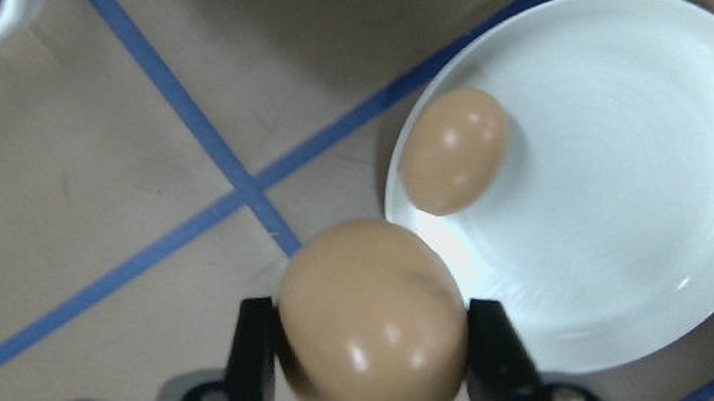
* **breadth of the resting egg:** 1.7 inches
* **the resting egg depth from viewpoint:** 11.4 inches
